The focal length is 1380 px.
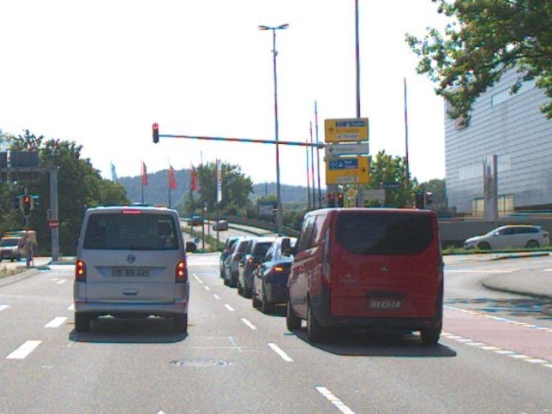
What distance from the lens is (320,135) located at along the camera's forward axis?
6227 cm

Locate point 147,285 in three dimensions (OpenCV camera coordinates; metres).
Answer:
(-2.00, 1.15, 21.47)

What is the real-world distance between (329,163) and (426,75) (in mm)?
19752

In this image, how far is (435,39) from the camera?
42.2 m

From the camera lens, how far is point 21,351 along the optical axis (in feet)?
58.4

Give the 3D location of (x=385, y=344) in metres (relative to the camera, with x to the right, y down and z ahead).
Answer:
(1.57, 1.89, 20.12)

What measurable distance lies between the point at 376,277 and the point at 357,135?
42298mm

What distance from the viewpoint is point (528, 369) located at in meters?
16.6

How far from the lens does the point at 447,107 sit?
4140 centimetres

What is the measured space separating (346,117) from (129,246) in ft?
137

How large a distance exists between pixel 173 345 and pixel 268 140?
142ft

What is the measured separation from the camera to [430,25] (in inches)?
1671

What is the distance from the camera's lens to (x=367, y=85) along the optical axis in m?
62.4

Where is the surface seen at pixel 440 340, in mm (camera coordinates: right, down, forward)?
(2450, 1912, 20892)

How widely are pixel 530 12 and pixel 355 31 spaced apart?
2456cm

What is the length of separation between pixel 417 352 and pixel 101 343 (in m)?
4.49

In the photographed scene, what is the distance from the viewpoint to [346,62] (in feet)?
203

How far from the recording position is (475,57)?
145ft
